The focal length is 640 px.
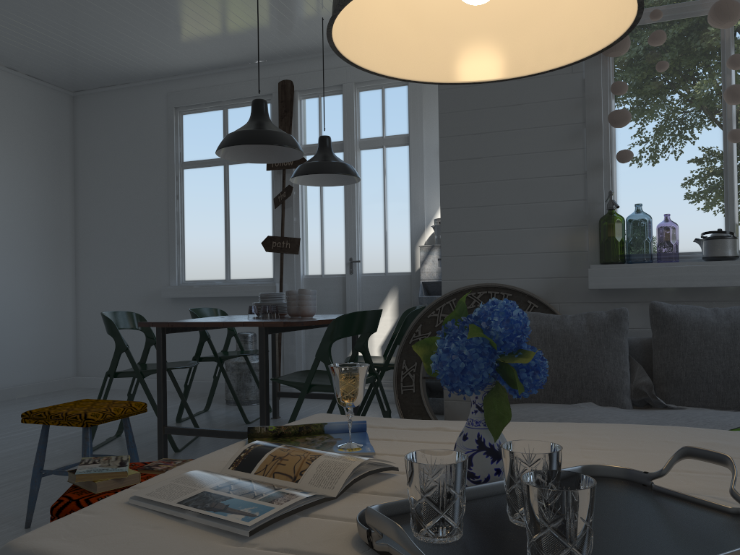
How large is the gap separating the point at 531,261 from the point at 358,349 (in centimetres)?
124

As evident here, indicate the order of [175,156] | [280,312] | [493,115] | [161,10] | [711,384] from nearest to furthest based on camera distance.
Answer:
[711,384] → [493,115] → [280,312] → [161,10] → [175,156]

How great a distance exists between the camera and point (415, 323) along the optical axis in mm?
3953

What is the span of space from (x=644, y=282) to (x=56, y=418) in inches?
119

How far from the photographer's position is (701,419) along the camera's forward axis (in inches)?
102

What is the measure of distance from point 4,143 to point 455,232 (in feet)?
18.6

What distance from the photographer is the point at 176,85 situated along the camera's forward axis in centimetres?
748

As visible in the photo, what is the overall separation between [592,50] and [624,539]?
993mm

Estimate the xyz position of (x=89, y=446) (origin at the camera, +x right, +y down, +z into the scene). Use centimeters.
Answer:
(-130, 73, 297)

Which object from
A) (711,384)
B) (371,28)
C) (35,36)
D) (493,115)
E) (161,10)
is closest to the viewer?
(371,28)

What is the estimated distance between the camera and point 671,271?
3379 millimetres

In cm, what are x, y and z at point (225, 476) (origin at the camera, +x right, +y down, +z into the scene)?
(-27, 35, 121)

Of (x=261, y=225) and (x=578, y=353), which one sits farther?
(x=261, y=225)

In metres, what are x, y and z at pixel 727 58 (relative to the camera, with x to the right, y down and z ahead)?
(1.94, -1.26, 3.49)

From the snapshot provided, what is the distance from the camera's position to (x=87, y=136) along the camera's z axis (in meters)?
7.92

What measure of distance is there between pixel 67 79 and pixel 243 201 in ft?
8.50

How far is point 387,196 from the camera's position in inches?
262

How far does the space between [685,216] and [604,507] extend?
296cm

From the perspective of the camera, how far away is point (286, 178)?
6.96m

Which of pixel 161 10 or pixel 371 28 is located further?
pixel 161 10

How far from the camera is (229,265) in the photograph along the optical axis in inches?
287

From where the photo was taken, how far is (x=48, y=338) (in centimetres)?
759
